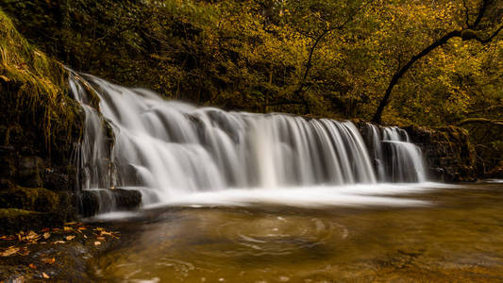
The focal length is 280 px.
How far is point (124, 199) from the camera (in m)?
3.705
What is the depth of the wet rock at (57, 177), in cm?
309.8
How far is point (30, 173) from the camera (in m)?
2.887
